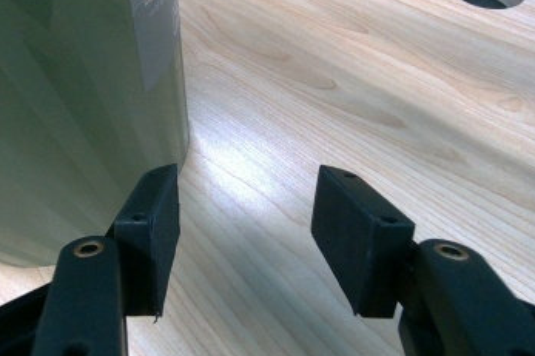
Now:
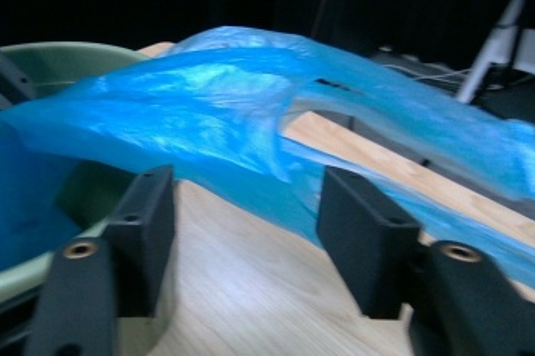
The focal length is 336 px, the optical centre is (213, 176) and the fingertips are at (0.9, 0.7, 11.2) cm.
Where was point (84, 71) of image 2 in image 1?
out of view
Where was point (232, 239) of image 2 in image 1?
[263, 66]
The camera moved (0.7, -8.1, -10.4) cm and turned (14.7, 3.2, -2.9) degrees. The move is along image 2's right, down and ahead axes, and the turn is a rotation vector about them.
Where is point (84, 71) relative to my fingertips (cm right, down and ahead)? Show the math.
In image 1: out of view, so can't triangulate
Depth by eye ≈ 26.0 cm
Right of the camera = (x - centre x) · depth / focal length = (84 - 213) · 26.0 / 336 = -10.0 cm
Down from the camera = (y - centre y) · depth / focal length = (71 - 176) · 26.0 / 336 = -8.1 cm
Offset = (right, down, depth) - fingertips = (-10.0, -8.1, 26.0) - (0.9, 0.7, 11.2) = (-10.9, -8.8, 14.8) cm
Between the fingers? no
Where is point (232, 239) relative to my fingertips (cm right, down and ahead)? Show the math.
In image 1: (263, 66)
Lens distortion: small
Corrected for the turn = (263, 66) rotated by (-14.7, -3.2, 2.9) degrees = (245, 158)
Shift in y = 158 - 239 = -81 px
Pixels from centre = 158 - 176 = -18 px
Depth = (focal length · move down - pixels from centre · move ahead) / shift = (336 · (-8.1) - (-18) · (-10.4)) / (-81) = (-2721.6 - 187.2) / (-81) = -2908.8 / (-81) = 35.9 cm
Right of the camera = (x - centre x) · depth / focal length = (232 - 213) · 35.9 / 336 = 2.0 cm
Down from the camera = (y - centre y) · depth / focal length = (239 - 176) · 35.9 / 336 = 6.7 cm
Offset = (right, down, depth) - fingertips = (2.0, 6.7, 35.9) - (0.9, 0.7, 11.2) = (1.1, 6.0, 24.7) cm
Between the fingers? no
